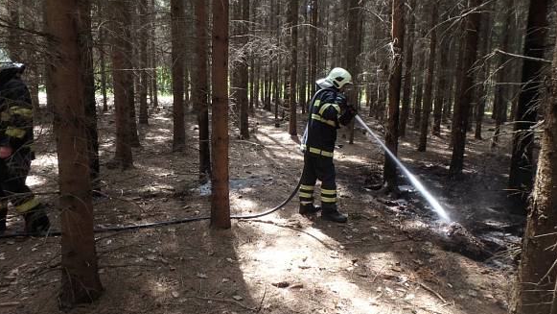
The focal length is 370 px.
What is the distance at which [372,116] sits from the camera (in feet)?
94.6

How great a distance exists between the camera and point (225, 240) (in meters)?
5.47

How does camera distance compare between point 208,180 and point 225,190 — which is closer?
point 225,190

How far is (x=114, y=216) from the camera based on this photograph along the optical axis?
6241 millimetres

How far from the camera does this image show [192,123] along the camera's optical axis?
20.6m

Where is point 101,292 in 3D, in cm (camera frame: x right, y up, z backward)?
(-187, -143, -384)

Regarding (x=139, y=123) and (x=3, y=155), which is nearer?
(x=3, y=155)

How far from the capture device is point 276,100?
22.4 m

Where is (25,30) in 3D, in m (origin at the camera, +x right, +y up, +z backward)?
(-1.99, 0.99, -2.87)

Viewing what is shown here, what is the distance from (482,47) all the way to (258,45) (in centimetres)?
1710

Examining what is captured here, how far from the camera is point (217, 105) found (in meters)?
5.31

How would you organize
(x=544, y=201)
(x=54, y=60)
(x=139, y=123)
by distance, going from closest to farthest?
1. (x=544, y=201)
2. (x=54, y=60)
3. (x=139, y=123)

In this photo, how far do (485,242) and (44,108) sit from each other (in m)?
6.98

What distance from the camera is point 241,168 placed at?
35.1 ft

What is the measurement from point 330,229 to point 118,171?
5.85 m

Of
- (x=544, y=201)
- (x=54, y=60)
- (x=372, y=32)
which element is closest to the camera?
(x=544, y=201)

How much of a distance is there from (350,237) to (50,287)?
170 inches

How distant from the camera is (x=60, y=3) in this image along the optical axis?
10.4ft

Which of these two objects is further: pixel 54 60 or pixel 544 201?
pixel 54 60

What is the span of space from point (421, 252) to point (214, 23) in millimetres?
4627

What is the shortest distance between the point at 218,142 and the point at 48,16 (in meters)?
2.67

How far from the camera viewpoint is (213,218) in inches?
226

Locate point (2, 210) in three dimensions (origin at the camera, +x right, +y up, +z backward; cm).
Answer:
(-401, -78, -528)
